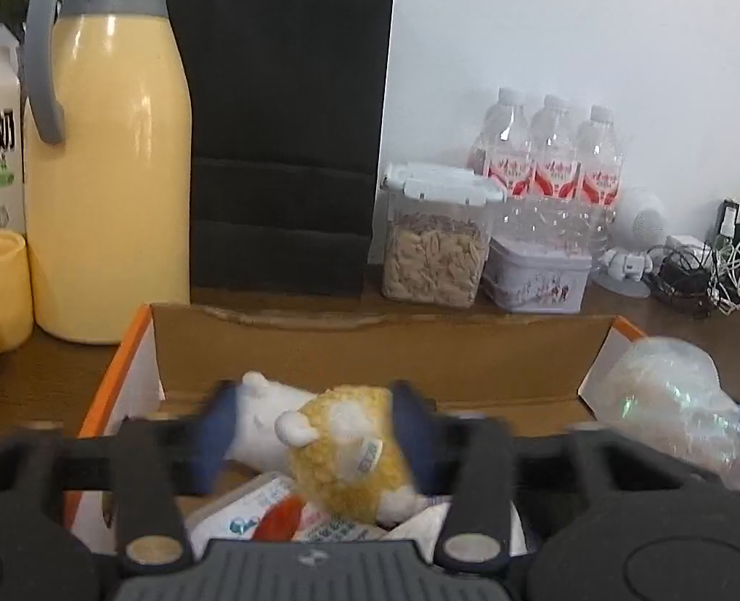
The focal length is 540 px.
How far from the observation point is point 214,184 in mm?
498

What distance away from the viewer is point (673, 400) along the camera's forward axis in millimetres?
175

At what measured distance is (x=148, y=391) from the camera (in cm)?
29.4

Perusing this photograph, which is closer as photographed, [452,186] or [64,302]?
[64,302]

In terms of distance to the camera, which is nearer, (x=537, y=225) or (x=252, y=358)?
(x=252, y=358)

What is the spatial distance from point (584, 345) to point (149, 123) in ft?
1.173

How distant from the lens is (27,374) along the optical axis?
0.331 m

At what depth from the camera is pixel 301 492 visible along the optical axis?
0.685 ft

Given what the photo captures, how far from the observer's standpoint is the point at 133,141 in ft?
1.142

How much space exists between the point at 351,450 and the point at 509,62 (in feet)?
1.806

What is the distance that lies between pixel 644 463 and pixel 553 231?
564 mm

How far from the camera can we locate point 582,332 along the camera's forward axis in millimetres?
376

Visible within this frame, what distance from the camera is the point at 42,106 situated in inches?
11.40

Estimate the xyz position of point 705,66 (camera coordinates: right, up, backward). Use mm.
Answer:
(496, 321, -621)

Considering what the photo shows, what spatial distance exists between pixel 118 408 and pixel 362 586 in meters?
0.206

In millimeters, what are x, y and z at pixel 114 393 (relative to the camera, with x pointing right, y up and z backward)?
(-114, -43, -222)

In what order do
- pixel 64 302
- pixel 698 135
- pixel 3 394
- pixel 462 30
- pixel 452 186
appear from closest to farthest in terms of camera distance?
pixel 3 394, pixel 64 302, pixel 452 186, pixel 462 30, pixel 698 135

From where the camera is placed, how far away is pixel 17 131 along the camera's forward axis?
1.357 feet

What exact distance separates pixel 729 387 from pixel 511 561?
1.661 ft

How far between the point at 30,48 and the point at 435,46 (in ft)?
1.465

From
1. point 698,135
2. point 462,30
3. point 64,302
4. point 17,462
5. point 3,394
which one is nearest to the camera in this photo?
point 17,462

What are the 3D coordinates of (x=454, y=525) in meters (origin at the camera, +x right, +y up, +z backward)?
(0.012, -0.031, -0.069)

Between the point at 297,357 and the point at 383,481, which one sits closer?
the point at 383,481
